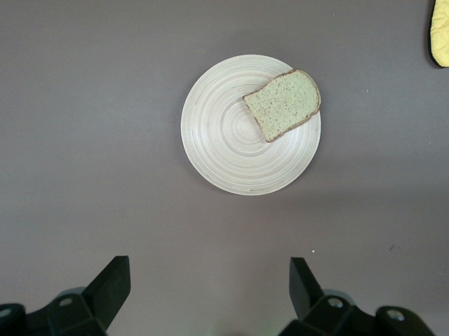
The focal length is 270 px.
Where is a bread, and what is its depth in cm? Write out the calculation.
Position in the image: (287, 101)
Edge pixels: (255, 120), (315, 84)
Size in pixels = sqrt((315 - 255)^2 + (120 - 84)^2) = 70 px
Real size ≈ 14.1 cm
Distance = focal length * real size / size in pixels = 270 * 14.1 / 70 = 54.4 cm
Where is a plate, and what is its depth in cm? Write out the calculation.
Position in the image: (226, 147)
Edge pixels: (212, 67), (284, 186)
Size in pixels = sqrt((284 - 212)^2 + (186 - 67)^2) = 139 px
Real size ≈ 30.3 cm
Distance = focal length * real size / size in pixels = 270 * 30.3 / 139 = 58.9 cm
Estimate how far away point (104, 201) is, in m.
0.67
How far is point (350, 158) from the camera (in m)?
0.63
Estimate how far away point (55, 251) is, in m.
0.69
